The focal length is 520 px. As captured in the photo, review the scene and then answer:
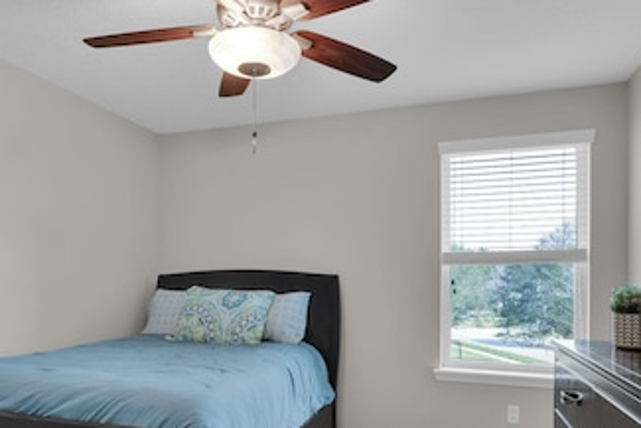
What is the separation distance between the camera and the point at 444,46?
112 inches

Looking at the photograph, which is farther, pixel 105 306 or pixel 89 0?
pixel 105 306

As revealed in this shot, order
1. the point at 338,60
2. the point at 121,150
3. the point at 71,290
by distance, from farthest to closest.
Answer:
the point at 121,150 > the point at 71,290 > the point at 338,60

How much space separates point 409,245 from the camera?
11.8ft

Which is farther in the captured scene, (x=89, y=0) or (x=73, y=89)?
(x=73, y=89)

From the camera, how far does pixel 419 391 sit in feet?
11.3

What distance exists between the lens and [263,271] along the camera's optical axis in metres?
3.80

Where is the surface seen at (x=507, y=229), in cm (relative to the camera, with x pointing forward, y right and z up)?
(348, 118, -13)

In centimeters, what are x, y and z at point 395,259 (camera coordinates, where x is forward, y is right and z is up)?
(360, 49, -33)

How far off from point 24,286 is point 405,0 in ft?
8.17

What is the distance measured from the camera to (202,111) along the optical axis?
369 cm

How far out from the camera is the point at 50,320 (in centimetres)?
298

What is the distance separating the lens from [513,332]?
3.42 metres

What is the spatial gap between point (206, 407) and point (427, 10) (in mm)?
1931

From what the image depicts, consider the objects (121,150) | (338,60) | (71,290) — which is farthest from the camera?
(121,150)

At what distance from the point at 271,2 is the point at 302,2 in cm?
12

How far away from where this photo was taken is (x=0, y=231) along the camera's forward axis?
2684 mm

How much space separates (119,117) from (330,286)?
6.47ft

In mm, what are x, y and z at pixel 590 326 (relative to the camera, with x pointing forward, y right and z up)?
(3279, 1630, -709)

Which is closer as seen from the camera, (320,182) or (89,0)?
(89,0)

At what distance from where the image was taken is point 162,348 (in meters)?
2.94

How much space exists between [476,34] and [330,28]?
28.3 inches

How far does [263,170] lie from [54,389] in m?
2.40
